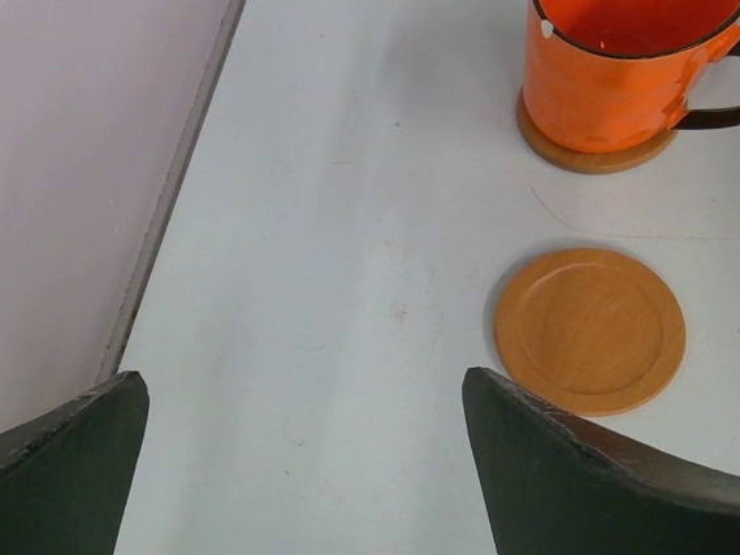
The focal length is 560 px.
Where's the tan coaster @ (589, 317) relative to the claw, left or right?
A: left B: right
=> B
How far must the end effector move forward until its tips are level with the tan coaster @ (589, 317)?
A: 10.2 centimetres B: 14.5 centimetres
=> A
